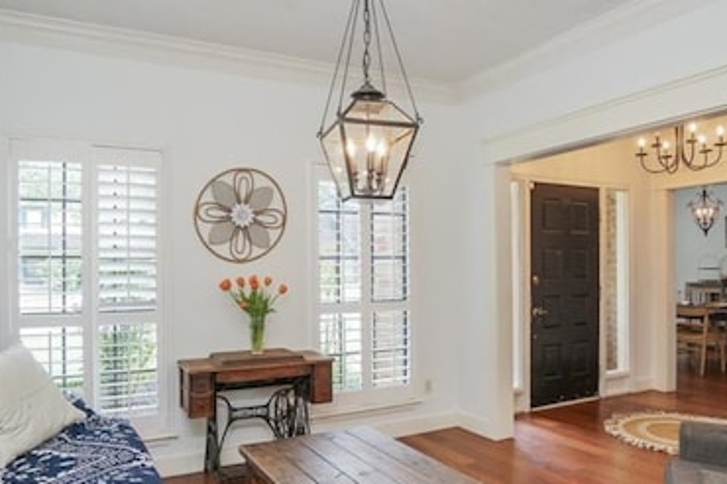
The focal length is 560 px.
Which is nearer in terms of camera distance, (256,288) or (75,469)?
(75,469)

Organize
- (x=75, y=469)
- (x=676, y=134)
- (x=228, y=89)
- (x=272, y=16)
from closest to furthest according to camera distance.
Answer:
(x=75, y=469)
(x=272, y=16)
(x=228, y=89)
(x=676, y=134)

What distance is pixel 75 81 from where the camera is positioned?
3.40 meters

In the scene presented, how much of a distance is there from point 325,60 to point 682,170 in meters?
3.92

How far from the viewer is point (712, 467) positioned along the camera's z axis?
7.43 feet

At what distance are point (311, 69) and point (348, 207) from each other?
3.25 ft

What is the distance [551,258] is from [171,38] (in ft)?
12.2

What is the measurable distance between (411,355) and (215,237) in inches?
70.0

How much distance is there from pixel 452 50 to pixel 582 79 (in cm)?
84

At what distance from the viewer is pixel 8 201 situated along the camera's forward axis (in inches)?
126

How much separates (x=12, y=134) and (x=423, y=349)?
3.13m

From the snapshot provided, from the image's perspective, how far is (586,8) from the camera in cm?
318

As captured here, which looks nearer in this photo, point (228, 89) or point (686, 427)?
point (686, 427)

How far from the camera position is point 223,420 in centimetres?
365

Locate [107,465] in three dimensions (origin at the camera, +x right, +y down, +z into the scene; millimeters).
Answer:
(-1024, 894, 2196)

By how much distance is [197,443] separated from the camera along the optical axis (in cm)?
360

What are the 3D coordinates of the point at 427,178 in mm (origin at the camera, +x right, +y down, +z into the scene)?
(512, -503, 4523)

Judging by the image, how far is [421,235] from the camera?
447 centimetres

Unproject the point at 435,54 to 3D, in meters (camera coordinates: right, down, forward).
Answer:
(0.48, -1.25, 3.84)

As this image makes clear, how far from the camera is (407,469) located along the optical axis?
7.66 feet

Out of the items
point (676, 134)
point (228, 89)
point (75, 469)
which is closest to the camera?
point (75, 469)

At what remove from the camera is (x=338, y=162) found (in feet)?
7.40

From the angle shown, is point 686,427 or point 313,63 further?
point 313,63
